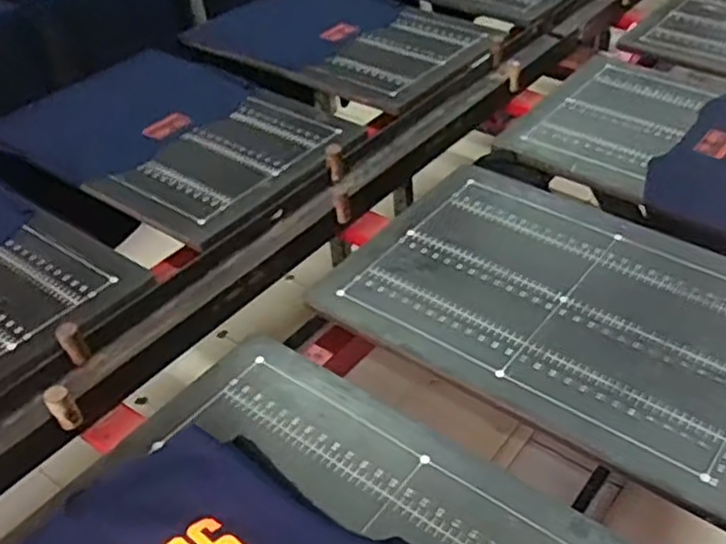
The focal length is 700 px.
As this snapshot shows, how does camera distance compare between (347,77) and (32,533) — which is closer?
(32,533)

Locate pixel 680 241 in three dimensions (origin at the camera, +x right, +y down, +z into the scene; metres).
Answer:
(0.471, -0.044, 1.031)

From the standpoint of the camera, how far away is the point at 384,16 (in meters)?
1.88

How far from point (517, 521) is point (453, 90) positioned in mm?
1000

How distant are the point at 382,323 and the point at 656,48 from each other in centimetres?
103.6

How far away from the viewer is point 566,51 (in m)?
1.65

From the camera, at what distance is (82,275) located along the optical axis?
108.3cm

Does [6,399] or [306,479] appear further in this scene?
[6,399]

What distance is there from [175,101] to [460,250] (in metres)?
0.82

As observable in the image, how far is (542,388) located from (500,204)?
0.40 m

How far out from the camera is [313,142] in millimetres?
1338

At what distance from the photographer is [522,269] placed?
107.5cm

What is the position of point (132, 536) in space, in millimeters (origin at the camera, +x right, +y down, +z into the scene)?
(-232, 267, 695)

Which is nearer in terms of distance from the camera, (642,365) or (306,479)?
(306,479)

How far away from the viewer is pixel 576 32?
1579 mm

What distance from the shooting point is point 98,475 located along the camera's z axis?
76.4 centimetres

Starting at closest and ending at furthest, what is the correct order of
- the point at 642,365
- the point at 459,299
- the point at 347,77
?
the point at 642,365
the point at 459,299
the point at 347,77

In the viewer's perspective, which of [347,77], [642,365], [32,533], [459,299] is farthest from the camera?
[347,77]

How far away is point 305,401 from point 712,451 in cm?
46.2

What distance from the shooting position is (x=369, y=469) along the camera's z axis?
749mm

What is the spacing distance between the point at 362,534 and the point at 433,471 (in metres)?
0.11

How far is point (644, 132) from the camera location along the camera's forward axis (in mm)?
1268

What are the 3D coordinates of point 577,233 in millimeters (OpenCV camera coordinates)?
(322, -54, 1054)
